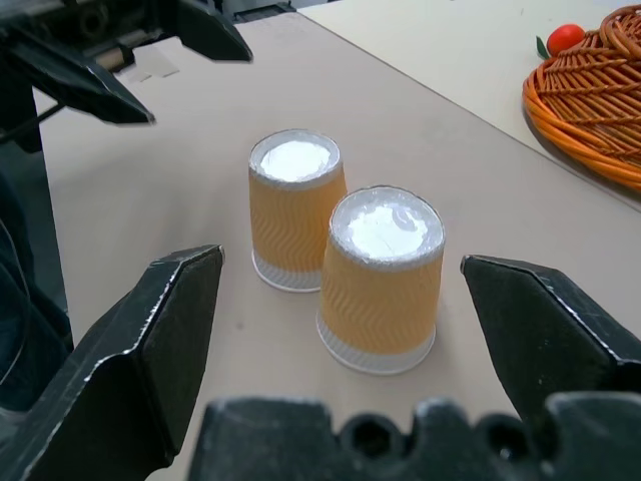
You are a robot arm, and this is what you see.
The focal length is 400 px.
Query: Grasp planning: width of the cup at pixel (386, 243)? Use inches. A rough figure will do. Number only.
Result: 2
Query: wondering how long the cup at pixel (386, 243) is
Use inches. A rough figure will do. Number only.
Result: 4
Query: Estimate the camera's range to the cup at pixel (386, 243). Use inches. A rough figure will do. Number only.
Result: 7
